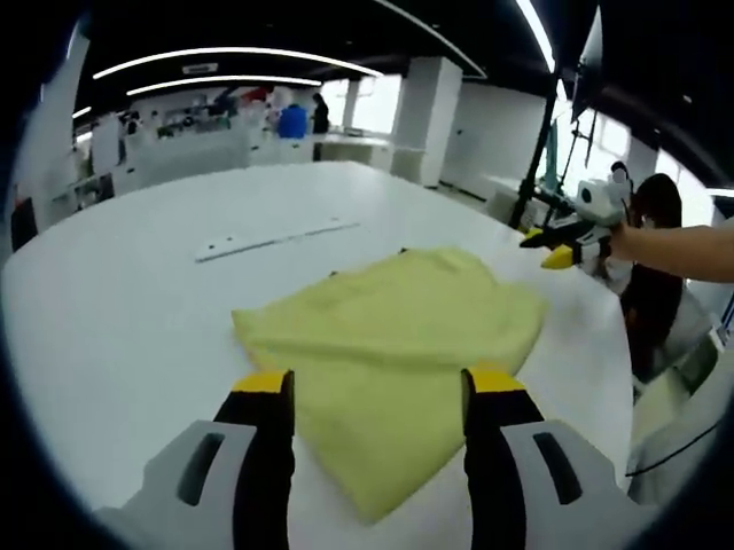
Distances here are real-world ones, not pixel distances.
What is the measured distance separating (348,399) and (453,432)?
0.087 meters

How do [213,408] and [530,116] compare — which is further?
[530,116]

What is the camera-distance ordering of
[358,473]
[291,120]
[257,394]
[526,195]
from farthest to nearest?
[291,120], [526,195], [358,473], [257,394]

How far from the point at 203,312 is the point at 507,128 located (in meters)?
4.906

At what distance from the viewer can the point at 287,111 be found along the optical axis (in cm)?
203.8

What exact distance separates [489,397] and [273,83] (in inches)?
272.13

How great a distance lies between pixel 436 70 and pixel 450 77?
1.017ft

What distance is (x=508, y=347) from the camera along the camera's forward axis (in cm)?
23.7

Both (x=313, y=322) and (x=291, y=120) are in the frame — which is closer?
(x=313, y=322)

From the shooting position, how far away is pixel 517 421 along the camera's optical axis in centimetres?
6.1

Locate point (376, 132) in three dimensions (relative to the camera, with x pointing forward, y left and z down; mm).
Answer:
(4676, -9, -2998)

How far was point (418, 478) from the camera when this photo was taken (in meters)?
0.118

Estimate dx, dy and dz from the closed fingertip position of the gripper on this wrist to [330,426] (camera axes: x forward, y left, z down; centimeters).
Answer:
(1.7, 2.9, 5.7)

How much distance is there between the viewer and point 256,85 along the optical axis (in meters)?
4.146

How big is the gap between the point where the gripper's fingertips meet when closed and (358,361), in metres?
0.076

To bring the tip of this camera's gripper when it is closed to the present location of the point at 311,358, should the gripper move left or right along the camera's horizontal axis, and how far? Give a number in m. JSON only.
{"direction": "left", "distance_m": 0.051}

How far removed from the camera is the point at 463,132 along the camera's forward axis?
4019mm

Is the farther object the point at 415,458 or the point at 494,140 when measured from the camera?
the point at 494,140

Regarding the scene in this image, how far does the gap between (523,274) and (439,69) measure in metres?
4.141

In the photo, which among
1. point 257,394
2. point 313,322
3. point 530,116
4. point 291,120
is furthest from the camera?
point 530,116

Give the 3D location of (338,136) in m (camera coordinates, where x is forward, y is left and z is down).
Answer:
(3.059, 0.531, -1.899)

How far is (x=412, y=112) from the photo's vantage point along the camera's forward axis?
11.498ft

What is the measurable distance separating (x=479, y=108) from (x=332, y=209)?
4801mm

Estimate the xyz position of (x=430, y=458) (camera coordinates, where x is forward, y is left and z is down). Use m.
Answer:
(0.131, -0.038, 0.133)

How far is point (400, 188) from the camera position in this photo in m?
0.743

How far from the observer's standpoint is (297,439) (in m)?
0.135

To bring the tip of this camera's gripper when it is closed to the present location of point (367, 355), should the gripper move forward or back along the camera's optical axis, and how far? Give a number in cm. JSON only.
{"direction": "forward", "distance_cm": 7.7}
